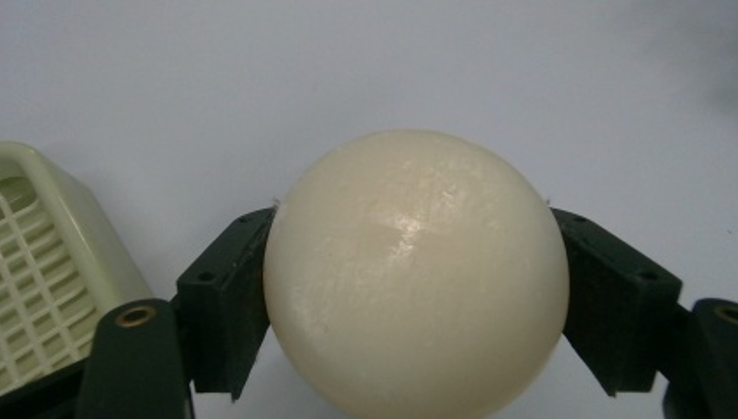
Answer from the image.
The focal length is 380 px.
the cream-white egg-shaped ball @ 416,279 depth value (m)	0.068
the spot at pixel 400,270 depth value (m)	0.069
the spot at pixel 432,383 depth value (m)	0.065
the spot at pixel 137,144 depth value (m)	0.199
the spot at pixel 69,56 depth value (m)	0.231
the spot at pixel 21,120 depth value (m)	0.205
